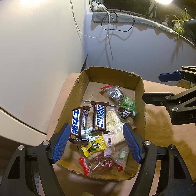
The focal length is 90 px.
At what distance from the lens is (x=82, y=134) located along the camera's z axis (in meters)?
0.158

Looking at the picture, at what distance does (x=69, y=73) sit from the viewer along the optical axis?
377mm

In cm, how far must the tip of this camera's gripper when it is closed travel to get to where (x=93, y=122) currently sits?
5.3

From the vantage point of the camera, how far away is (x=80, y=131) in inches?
6.33

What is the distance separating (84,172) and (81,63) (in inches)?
21.57

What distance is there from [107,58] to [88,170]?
718mm

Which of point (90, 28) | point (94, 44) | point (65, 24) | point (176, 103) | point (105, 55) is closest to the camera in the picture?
point (176, 103)

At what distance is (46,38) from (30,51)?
0.226 ft

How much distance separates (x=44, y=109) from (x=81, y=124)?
0.406 feet

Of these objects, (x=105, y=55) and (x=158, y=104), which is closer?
(x=158, y=104)

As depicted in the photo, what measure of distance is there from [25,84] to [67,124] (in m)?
0.127

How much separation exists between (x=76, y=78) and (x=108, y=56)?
444 millimetres

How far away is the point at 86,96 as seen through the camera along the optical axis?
272 mm

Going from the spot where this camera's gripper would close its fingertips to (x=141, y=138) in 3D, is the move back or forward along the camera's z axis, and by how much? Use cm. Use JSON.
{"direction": "back", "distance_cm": 5.0}

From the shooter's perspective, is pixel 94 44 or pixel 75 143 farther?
pixel 94 44

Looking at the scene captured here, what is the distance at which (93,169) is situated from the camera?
0.120 m

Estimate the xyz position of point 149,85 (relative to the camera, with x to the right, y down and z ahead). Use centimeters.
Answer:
(19.3, -4.7, 30.6)

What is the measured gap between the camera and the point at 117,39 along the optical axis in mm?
537

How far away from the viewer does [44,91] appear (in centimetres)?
21.2

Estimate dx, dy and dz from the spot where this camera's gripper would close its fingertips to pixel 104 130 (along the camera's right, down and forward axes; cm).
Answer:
(1.3, 2.5, 4.1)

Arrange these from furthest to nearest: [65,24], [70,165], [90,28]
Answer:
[90,28] > [65,24] > [70,165]

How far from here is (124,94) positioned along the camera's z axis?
24.1 cm

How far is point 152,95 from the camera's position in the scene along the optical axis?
119 mm

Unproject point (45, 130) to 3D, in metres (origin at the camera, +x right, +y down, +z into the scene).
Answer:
(-0.149, 0.091, 0.221)

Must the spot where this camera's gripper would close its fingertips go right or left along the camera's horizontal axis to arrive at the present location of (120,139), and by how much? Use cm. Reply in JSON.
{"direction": "right", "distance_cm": 4.8}

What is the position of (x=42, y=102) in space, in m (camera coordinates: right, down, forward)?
(-0.143, 0.010, 0.207)

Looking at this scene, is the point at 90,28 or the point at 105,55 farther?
the point at 105,55
